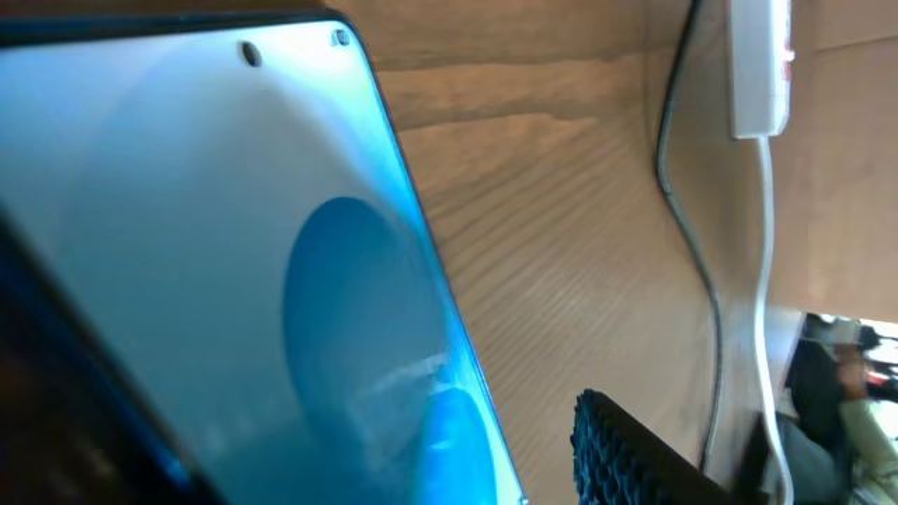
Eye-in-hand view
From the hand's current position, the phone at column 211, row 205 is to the left.
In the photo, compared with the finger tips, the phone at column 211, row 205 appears higher.
